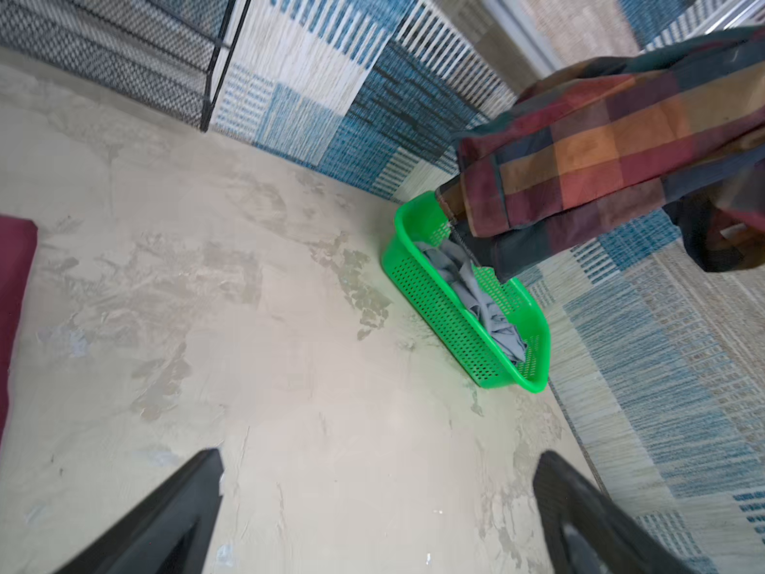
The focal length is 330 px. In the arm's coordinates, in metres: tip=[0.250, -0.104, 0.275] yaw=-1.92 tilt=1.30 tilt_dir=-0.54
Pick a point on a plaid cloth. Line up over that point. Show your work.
Plaid cloth: at (624, 134)
Going straight down, the gripper lands at: (175, 568)
Gap right in the image ≈ 0.194 m
Gap up in the image ≈ 0.260 m
Image right, in the arm's axes = (cos(yaw), sin(yaw)) = (cos(-1.92), sin(-1.92)) = (-0.342, -0.940)
Image up, in the arm's axes = (-sin(yaw), cos(yaw)) = (0.940, -0.342)
Move = gap right · image right + gap up · image up = 0.194 · (-0.342, -0.940) + 0.260 · (0.940, -0.342) = (0.178, -0.271) m
New position = tip + move = (0.250, -0.104) + (0.178, -0.271) = (0.428, -0.375) m
Length of the move = √(0.178² + (-0.271)²) = 0.324 m
Lined up before moving (within 0.02 m)? 0.324 ≥ 0.02, so no
